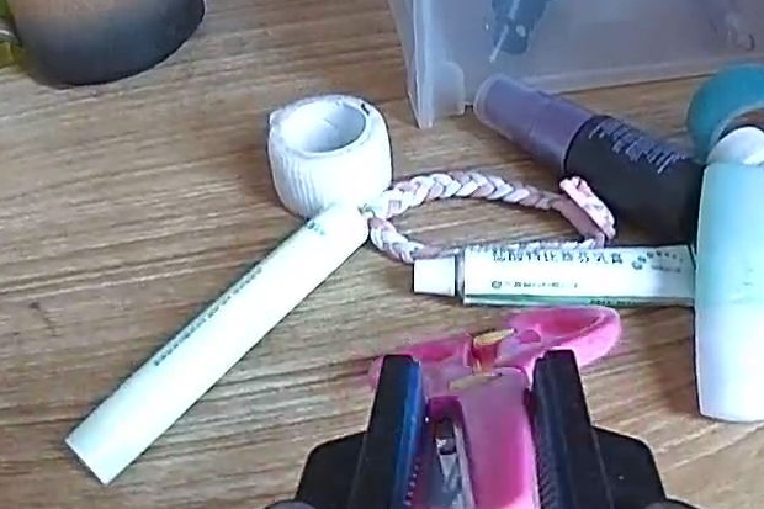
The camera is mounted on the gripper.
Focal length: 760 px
Prompt: Between the white tape roll and the pink scissors, which has the larger pixel column number, counting from the image's left edge: the pink scissors or the white tape roll?
Response: The pink scissors.

Prompt: If the image is turned a quarter turn counterclockwise, does the pink scissors end up lower or higher than the white tape roll?
Response: Higher.

Prompt: If pixel size alone were used to judge real size, would that method overestimate or underestimate the white tape roll relative to the pink scissors?
Response: Underestimate.

Prompt: When painting this scene from back to front, would the white tape roll be painted before the pink scissors?
Response: Yes.

